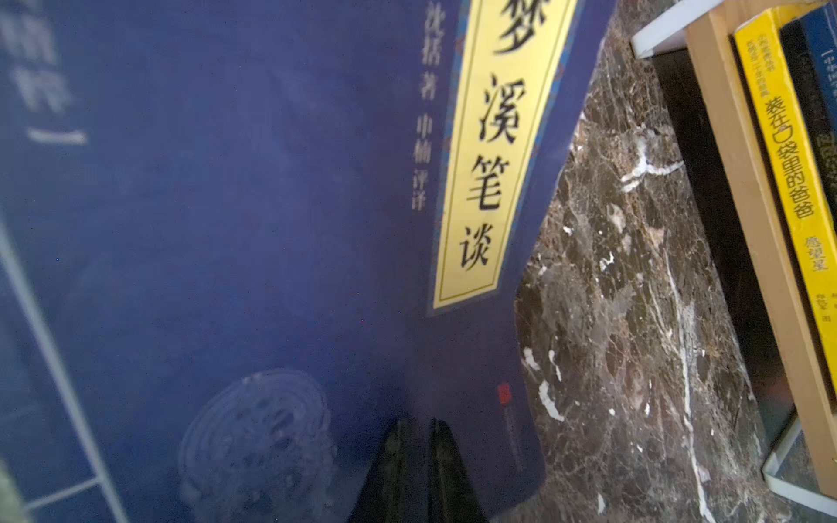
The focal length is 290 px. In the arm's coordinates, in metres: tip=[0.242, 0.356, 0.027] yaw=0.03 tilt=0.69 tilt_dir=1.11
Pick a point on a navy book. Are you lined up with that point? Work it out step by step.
Navy book: at (226, 226)
Going straight down, the gripper lands at: (407, 435)
Error right in the picture ~ -0.049 m
Error up in the picture ~ 0.054 m
Picture right, in the arm's axes = (cos(yaw), sin(yaw)) = (cos(0.03), sin(0.03)) = (1.000, 0.030)
Picture up, in the arm's axes = (-sin(yaw), cos(yaw)) = (-0.030, 1.000)
Move = error right * picture right + error up * picture up = -0.049 * (1.000, 0.030) + 0.054 * (-0.030, 1.000) = (-0.051, 0.053) m
Goal = tip + move = (0.242, 0.356) + (-0.051, 0.053) = (0.191, 0.409) m
Length of the move = sqrt((-0.051)**2 + 0.053**2) = 0.074 m
Lined up (within 0.02 m)? 0.074 >= 0.02, so no
